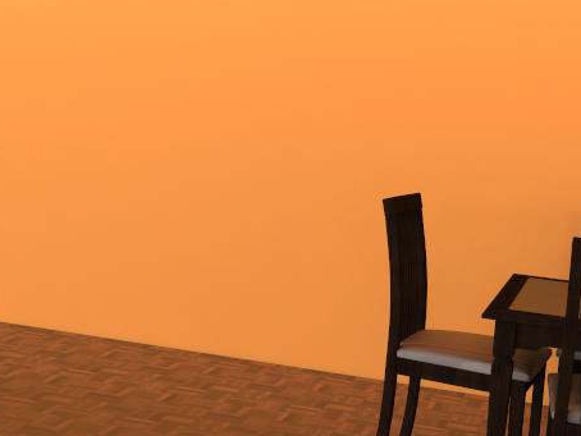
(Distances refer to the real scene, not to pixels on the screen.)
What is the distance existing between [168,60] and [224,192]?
0.57m

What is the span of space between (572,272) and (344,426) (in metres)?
1.42

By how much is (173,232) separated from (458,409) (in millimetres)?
1334

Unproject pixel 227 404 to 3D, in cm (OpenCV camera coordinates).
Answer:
(-21, 62, 388)

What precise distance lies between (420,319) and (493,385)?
55 centimetres

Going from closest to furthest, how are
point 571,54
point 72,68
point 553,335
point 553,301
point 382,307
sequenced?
point 553,335, point 553,301, point 571,54, point 382,307, point 72,68

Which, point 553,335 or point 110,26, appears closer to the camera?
point 553,335

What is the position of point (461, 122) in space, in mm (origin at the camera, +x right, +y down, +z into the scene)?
(637, -357, 4195)

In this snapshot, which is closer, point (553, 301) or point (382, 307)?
point (553, 301)

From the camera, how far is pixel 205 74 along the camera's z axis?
14.7 ft

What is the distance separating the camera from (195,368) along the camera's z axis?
4313mm

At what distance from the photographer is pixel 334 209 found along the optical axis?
4364mm

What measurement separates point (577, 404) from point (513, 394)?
1.18 feet

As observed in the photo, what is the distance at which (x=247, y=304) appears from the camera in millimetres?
4500

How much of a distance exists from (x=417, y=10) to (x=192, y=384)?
1594mm

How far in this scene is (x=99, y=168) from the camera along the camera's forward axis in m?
4.64

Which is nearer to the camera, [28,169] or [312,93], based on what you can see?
[312,93]

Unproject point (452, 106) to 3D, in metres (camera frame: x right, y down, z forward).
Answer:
(0.60, -0.41, 4.20)

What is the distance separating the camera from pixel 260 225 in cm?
446

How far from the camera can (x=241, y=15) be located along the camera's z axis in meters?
4.41

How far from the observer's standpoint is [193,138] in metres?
4.51

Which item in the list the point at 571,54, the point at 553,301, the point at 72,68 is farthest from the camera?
the point at 72,68

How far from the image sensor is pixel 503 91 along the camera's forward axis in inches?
163
